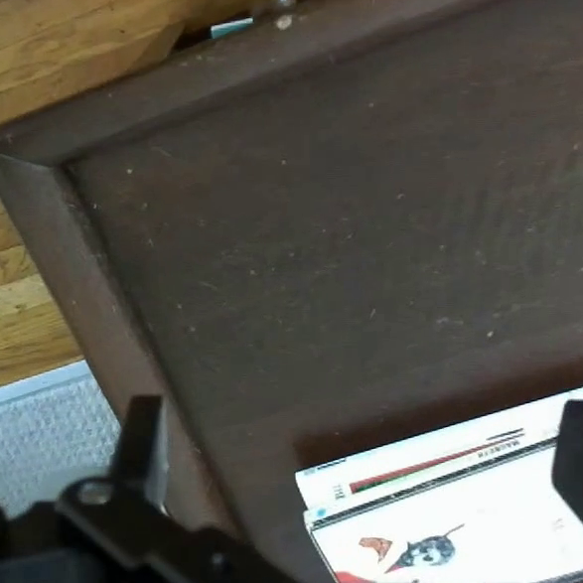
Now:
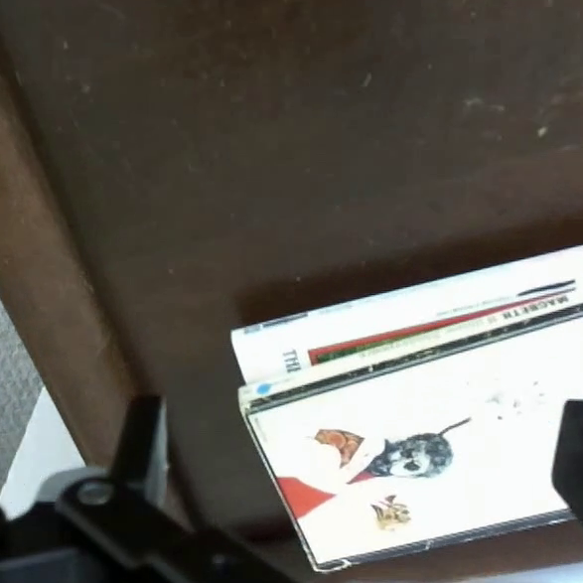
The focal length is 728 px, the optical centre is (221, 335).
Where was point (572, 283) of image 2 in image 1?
[521, 430]
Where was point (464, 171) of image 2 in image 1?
[442, 360]
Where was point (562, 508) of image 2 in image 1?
[537, 580]
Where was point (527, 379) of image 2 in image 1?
[499, 496]
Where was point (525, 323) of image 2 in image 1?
[493, 460]
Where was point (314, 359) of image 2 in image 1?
[353, 489]
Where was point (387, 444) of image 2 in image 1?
[409, 545]
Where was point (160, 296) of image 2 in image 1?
[243, 450]
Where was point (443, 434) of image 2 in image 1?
[447, 535]
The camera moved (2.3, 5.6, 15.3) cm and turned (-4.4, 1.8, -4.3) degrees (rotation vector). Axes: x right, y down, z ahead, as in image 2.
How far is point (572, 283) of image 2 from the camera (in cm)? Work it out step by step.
In image 1: (521, 430)
Lens distortion: small
Without the rotation = (521, 430) rotated by (4.4, -1.8, 4.3) degrees = (487, 394)
Parallax in y = 394 - 283 = 111 px
Pixels from centre = 394 - 335 = 59 px
Depth = (focal length * move down - pixels from centre * move ahead) / parallax = (728 * 5.6 - 59 * 15.3) / 111 = (4076.8 - 902.7) / 111 = 3174.1 / 111 = 28.6 cm
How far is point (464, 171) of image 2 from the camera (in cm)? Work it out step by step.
In image 1: (442, 360)
Lens distortion: small
Without the rotation = (442, 360) rotated by (4.4, -1.8, 4.3) degrees = (417, 320)
Parallax in y = 320 - 171 = 149 px
Pixels from centre = 320 - 335 = -15 px
Depth = (focal length * move down - pixels from centre * move ahead) / parallax = (728 * 5.6 - (-15) * 15.3) / 149 = (4076.8 - (-229.5)) / 149 = 4306.3 / 149 = 28.9 cm
